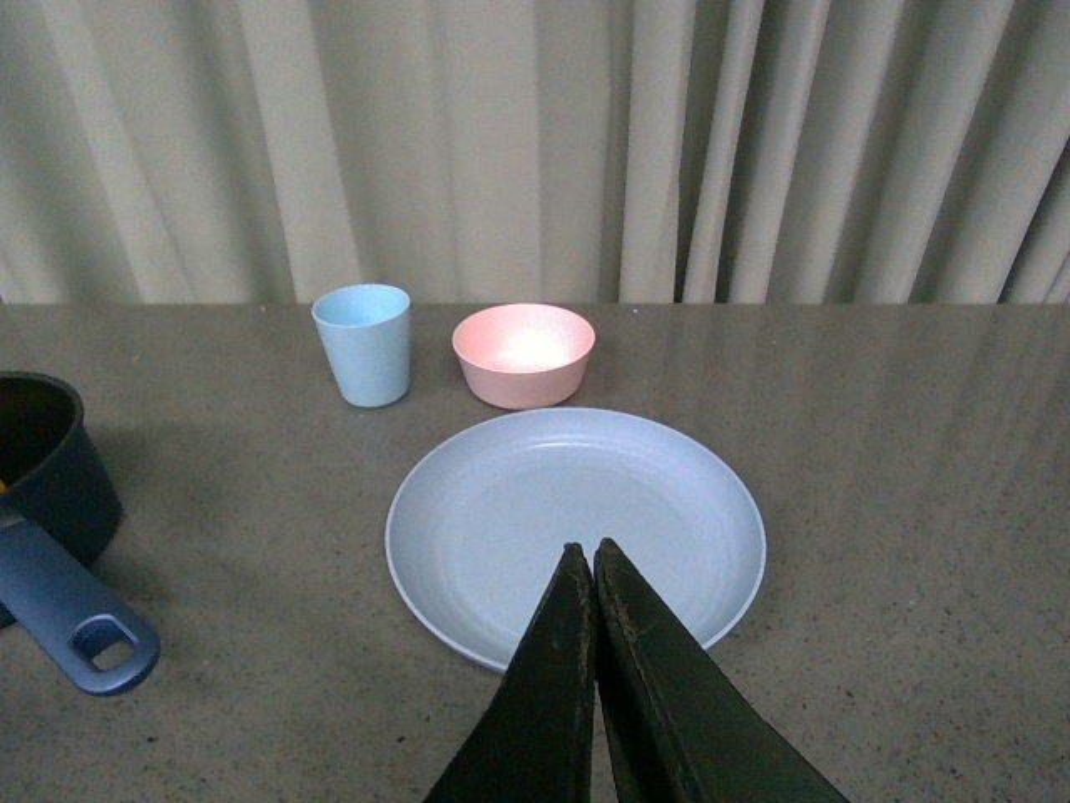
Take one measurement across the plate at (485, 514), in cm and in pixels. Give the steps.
Physical size ≈ 22.3 cm
Opposite edges: (386, 554), (757, 514)
Apparent size = √((757 − 386)² + (554 − 514)²) = 373 px
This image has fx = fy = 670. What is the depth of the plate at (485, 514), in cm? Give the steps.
Depth = focal length × physical size / apparent size = 670 × 22.3 / 373 = 40.1 cm
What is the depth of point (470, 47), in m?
0.587
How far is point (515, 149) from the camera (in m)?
0.637
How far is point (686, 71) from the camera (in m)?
0.596
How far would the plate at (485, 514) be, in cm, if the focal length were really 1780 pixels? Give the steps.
Depth = focal length × physical size / apparent size = 1780 × 22.3 / 373 = 106.4 cm
